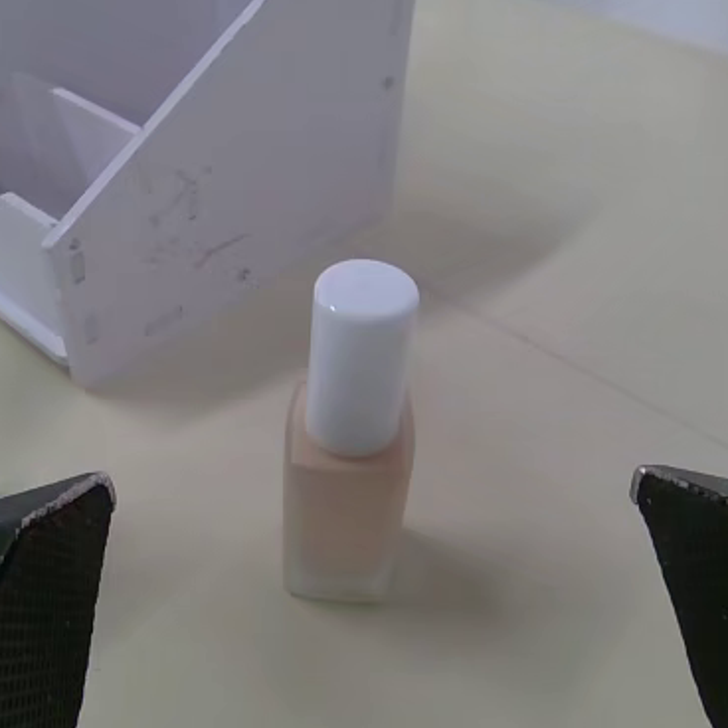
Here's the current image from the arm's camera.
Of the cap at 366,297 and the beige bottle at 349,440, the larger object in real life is the beige bottle.
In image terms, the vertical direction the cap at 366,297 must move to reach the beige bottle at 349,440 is down.
